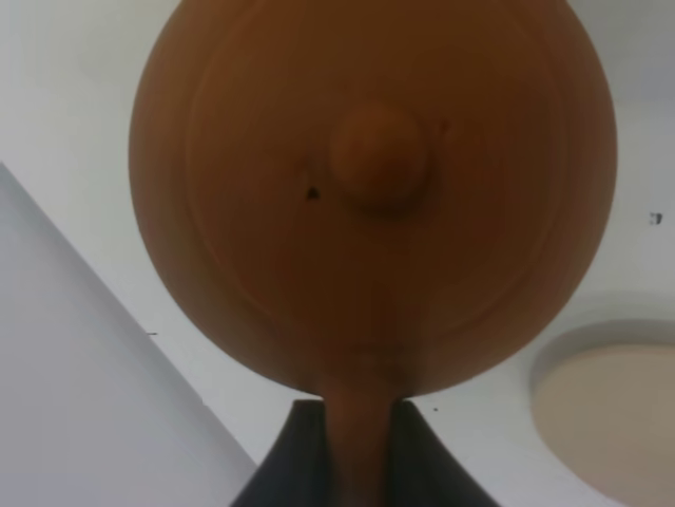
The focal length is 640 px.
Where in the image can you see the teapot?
[368,210]

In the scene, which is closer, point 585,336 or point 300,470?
point 300,470

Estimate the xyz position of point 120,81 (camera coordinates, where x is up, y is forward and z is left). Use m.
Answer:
(0.067, 0.256, 0.085)

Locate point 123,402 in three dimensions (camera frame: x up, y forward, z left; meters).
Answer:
(-0.088, 0.372, 0.122)

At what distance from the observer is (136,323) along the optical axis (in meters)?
0.364

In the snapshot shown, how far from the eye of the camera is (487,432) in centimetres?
31.5

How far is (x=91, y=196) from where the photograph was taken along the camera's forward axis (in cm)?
30.8

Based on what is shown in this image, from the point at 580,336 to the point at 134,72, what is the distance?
0.200m

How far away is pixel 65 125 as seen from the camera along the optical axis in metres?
0.282

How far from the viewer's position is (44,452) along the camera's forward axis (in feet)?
1.167

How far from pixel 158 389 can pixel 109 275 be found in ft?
0.262

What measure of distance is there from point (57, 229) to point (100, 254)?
24 millimetres

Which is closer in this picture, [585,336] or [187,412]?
[585,336]

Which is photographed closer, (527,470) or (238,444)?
(527,470)

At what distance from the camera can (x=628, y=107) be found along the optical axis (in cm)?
17.2

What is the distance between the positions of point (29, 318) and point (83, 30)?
167mm

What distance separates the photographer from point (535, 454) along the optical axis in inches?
12.28

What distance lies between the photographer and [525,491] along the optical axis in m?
0.339
